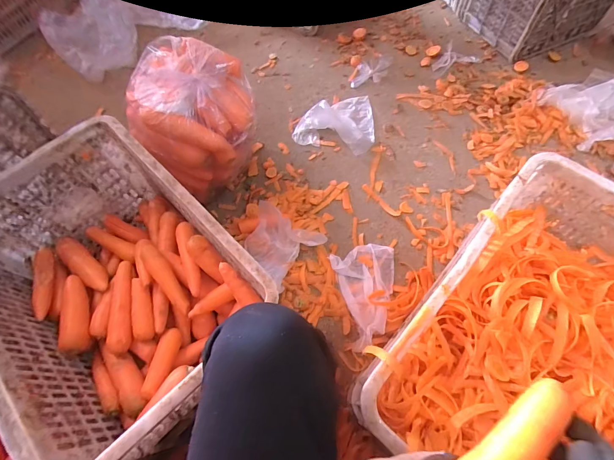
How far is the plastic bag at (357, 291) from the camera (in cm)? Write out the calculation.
Edges: (359, 245), (381, 334)
Actual span ≈ 19.3 cm
Span in the image = sqrt((381 - 359)^2 + (334 - 245)^2) = 92 px
Focal length ≈ 340 px
Depth = focal length * actual span / span in the image = 340 * 19.3 / 92 = 71.3 cm
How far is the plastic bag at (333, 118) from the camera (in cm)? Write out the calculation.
Edges: (291, 134), (374, 133)
Actual span ≈ 23.0 cm
Span in the image = sqrt((374 - 291)^2 + (134 - 133)^2) = 83 px
Depth = focal length * actual span / span in the image = 340 * 23.0 / 83 = 94.2 cm
